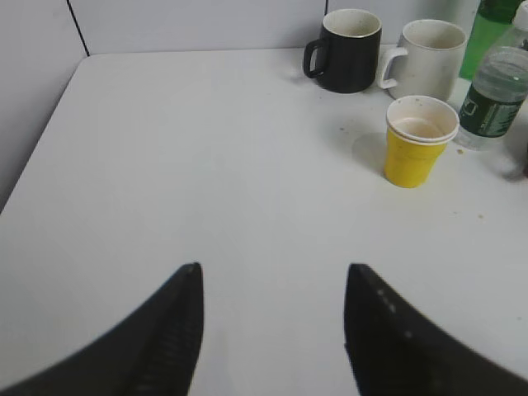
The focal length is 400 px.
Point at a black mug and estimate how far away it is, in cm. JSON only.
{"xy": [346, 49], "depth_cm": 54.1}
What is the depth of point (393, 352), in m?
0.08
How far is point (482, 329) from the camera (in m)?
0.35
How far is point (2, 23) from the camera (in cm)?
48.2
